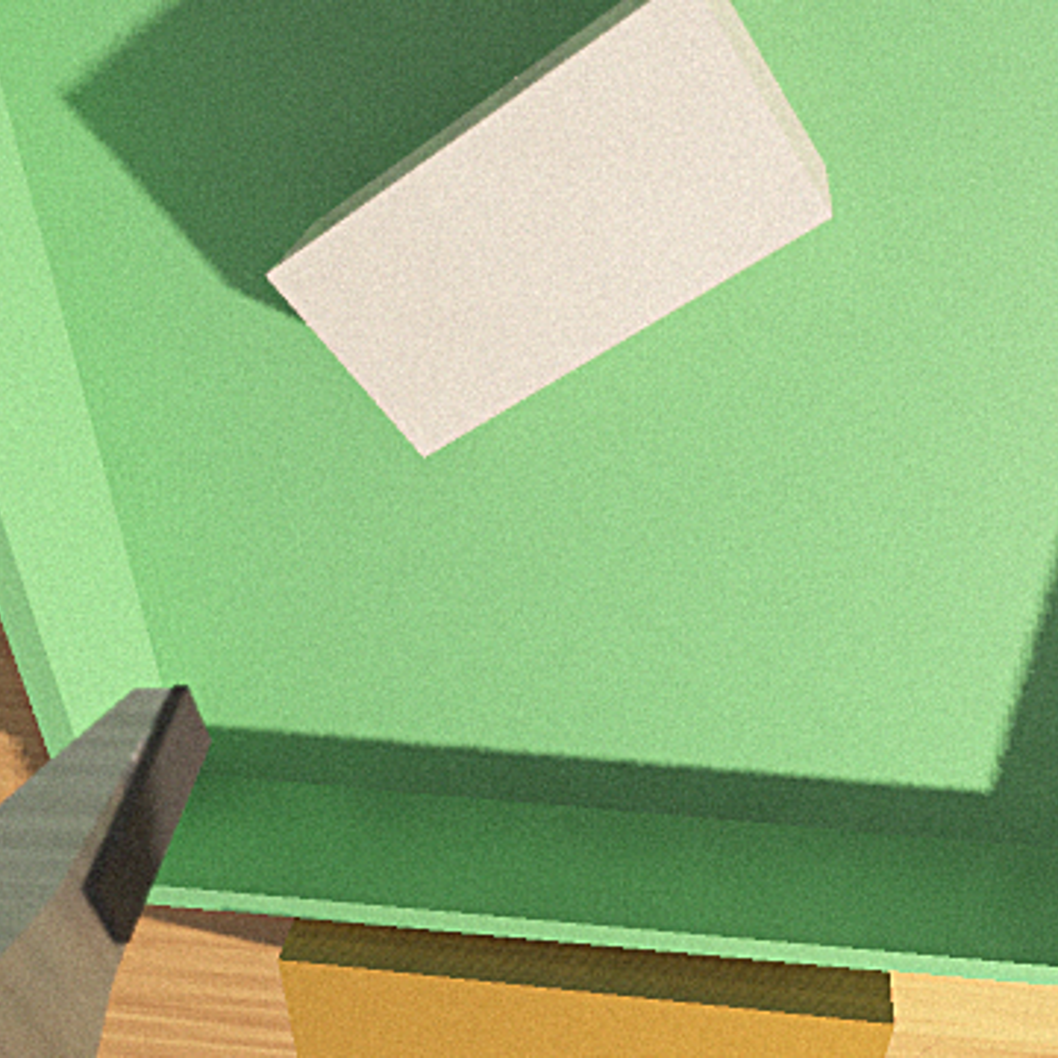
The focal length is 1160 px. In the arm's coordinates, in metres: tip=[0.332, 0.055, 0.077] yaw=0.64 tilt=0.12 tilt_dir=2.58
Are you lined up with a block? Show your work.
Block: at (559, 218)
Spot straight below the gripper: (719, 307)
Gap right in the picture ≈ -0.019 m
Gap up in the picture ≈ 0.019 m
Picture right, in the arm's axes = (cos(yaw), sin(yaw)) = (cos(0.64), sin(0.64)) = (0.802, 0.597)
Picture up, in the arm's axes = (-sin(yaw), cos(yaw)) = (-0.597, 0.802)
Move = gap right × picture right + gap up × picture up = -0.019 × (0.802, 0.597) + 0.019 × (-0.597, 0.802) = (-0.027, 0.004) m
Goal = tip + move = (0.332, 0.055) + (-0.027, 0.004) = (0.305, 0.059) m
Length of the move = √((-0.027)² + 0.004²) = 0.027 m
Lined up (within 0.02 m)? 0.027 ≥ 0.02, so no
